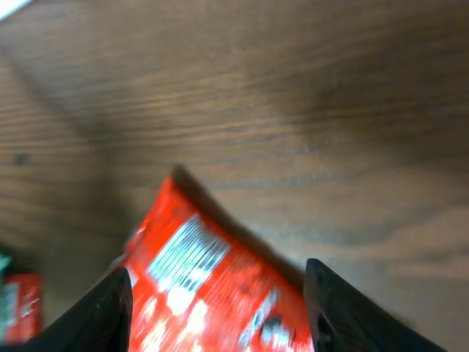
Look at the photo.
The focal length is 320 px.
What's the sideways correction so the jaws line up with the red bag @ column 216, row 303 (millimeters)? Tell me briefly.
From here, 3 millimeters right.
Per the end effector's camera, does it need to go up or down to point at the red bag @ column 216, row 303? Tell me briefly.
Down, in the camera frame.
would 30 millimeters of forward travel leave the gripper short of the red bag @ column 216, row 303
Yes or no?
yes
